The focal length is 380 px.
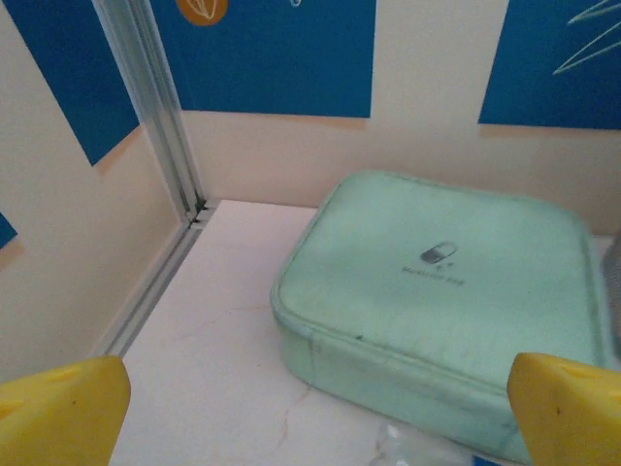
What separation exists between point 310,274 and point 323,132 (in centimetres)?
22.3

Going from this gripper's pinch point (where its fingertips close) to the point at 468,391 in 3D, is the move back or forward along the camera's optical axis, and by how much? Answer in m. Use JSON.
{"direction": "forward", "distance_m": 0.165}

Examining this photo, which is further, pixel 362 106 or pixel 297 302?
pixel 362 106

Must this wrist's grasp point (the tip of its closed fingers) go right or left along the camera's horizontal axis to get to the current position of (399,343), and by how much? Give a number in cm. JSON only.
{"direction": "right", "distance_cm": 6.4}

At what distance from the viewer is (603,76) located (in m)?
0.378

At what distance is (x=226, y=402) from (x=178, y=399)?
46mm

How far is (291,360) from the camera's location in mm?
343

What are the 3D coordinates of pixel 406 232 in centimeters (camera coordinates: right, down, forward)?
(9.2, 0.0, 37.0)

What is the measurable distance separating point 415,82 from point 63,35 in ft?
1.168

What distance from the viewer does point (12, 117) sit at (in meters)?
0.317

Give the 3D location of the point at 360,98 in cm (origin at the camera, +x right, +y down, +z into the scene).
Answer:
(5.8, -15.6, 44.5)

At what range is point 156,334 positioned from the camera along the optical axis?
1.322 feet

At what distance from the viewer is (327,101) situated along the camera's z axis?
1.498 ft

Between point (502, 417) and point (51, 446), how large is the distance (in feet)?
0.893

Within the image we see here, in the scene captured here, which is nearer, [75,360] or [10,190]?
[10,190]

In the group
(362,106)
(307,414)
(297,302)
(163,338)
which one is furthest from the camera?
(362,106)

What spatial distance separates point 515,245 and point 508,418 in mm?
158

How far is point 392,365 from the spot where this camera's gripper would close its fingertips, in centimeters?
20.3

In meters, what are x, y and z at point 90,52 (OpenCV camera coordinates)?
(-0.228, -0.186, 0.390)

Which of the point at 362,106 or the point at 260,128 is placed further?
the point at 260,128

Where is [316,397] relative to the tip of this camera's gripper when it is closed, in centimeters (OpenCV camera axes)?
(0.4, 11.5, 25.2)

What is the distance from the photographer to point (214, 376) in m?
0.366

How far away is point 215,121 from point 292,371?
335mm

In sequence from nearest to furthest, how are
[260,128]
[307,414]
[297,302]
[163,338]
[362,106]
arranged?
[297,302] < [307,414] < [163,338] < [362,106] < [260,128]

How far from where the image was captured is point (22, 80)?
1.060 feet

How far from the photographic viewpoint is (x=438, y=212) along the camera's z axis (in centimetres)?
38.8

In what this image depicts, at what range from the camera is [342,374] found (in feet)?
1.017
